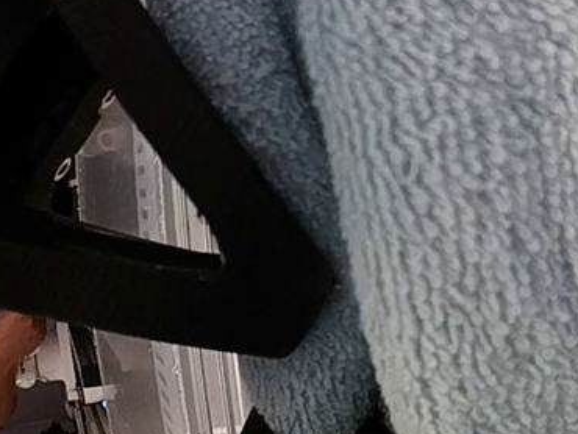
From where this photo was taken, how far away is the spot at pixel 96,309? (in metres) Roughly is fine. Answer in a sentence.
It's about 0.07m away.
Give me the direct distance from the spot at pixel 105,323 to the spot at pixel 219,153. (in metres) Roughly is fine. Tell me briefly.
Somewhere around 0.03m.
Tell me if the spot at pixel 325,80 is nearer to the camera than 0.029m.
no
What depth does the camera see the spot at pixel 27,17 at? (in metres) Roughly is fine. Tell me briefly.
About 0.06m from the camera.
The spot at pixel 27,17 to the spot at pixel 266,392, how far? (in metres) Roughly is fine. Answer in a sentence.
I'd say 0.06m.
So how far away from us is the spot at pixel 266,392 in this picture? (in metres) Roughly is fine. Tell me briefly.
Close to 0.08m.
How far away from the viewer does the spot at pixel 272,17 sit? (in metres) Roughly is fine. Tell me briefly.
Roughly 0.07m.
